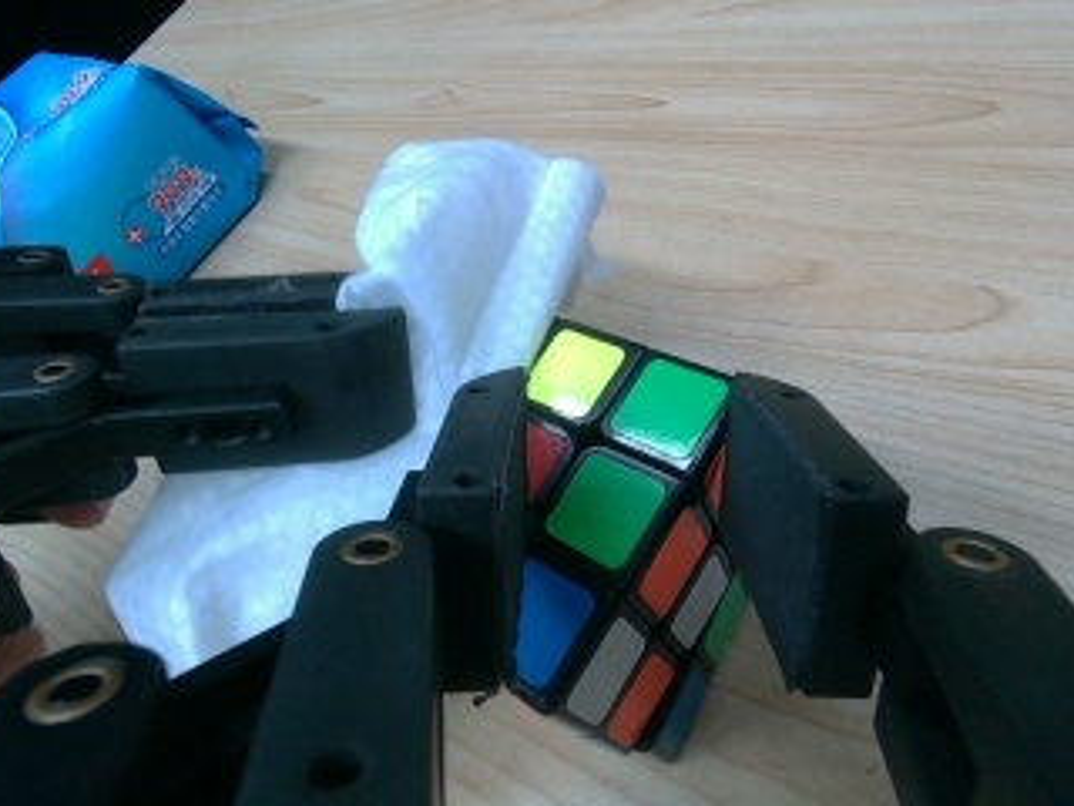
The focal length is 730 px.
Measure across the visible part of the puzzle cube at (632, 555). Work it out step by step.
Physical size ≈ 5.8 cm
Endpoints: (624, 748), (642, 346)
Apparent size = sqrt((642 - 624)^2 + (748 - 346)^2) = 402 px
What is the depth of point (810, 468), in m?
0.074
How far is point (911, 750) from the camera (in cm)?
6.5
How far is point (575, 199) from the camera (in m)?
0.138
